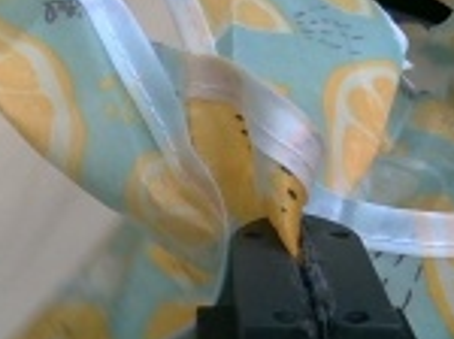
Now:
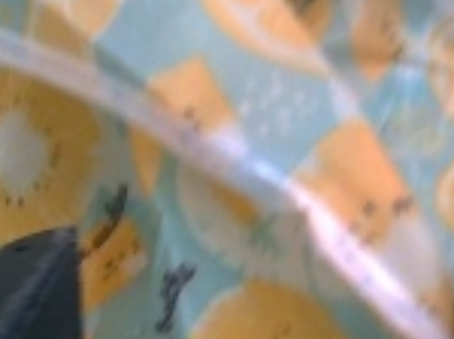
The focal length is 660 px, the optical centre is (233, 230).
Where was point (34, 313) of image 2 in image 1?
on the gripper
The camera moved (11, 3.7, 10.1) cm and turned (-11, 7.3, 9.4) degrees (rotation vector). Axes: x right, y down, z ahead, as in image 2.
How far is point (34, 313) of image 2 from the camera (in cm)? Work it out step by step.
In image 1: it moves with the camera, so can't triangulate
Depth by eye ~ 7.8 cm
